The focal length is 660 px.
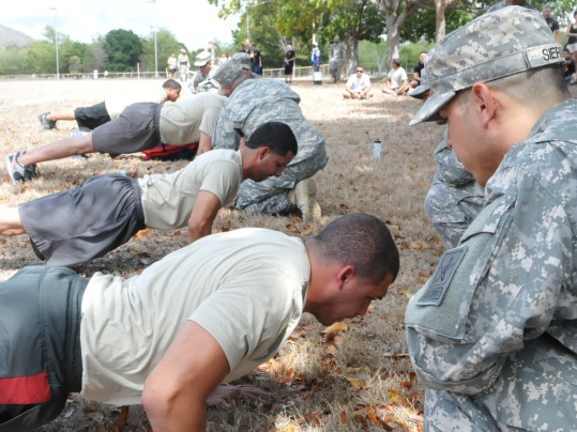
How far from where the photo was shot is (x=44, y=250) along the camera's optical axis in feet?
14.3

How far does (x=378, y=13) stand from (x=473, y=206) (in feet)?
117

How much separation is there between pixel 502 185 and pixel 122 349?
1423 mm

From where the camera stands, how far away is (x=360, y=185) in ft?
23.6

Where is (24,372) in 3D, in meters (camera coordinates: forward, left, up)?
(2.23, 0.89, -0.53)

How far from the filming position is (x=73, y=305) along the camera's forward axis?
2.33 meters

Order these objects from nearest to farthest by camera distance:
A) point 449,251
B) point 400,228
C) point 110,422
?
point 449,251, point 110,422, point 400,228

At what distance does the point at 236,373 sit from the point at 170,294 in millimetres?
363

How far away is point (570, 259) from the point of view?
144 cm

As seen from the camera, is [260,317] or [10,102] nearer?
[260,317]

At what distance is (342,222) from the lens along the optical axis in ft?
7.83

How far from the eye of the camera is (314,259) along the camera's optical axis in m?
2.31

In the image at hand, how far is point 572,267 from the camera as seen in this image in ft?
4.75

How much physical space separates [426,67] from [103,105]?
25.7ft

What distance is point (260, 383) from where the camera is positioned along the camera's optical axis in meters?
3.22

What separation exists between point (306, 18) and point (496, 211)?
29177mm

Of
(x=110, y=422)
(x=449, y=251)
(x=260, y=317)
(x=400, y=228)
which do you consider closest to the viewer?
(x=449, y=251)

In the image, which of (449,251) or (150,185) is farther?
(150,185)

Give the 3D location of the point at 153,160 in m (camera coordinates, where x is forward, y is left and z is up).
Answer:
(8.50, 1.73, 0.71)

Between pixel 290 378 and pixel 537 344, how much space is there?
1.78m

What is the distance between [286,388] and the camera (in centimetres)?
318

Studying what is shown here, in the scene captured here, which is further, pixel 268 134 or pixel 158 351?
pixel 268 134

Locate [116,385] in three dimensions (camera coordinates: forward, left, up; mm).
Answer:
(2386, 621, -611)
